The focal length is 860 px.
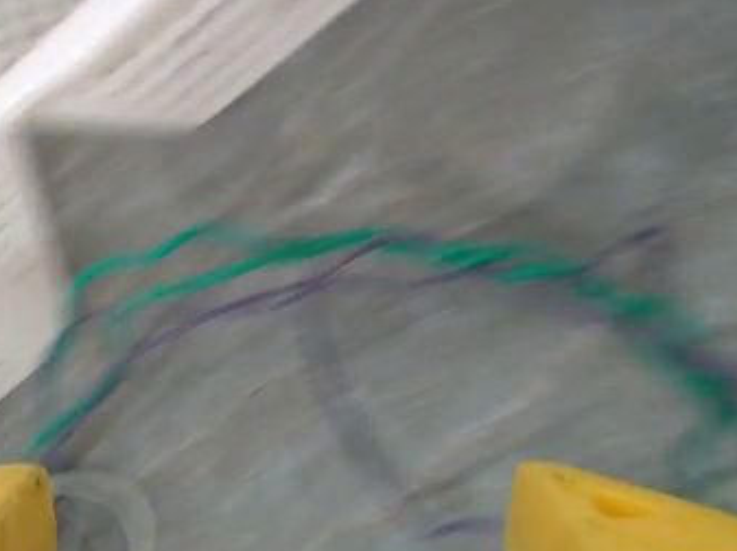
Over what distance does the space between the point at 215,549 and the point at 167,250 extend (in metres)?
0.104

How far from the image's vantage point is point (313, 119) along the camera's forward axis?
28.8cm

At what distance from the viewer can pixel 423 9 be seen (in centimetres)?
27.4

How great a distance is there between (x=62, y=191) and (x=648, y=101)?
9.09 inches

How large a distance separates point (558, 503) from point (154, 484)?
0.233 metres

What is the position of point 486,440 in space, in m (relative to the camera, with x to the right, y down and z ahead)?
(0.031, 0.044, 0.241)

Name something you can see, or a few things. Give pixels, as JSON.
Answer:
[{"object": "green cable", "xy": [442, 254]}]

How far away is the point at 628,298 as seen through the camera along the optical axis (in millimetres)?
229

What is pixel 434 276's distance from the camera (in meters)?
0.256

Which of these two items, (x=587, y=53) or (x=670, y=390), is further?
(x=587, y=53)

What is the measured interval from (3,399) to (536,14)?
0.251m

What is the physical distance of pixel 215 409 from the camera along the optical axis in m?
0.286

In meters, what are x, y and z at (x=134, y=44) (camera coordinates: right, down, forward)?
(-0.062, -0.061, 0.217)

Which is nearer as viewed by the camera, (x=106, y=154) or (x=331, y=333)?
(x=331, y=333)

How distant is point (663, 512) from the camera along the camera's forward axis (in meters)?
0.083

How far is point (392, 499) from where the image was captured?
0.251 metres

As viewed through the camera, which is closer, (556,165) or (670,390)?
(670,390)

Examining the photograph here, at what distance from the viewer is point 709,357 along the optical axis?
8.55 inches
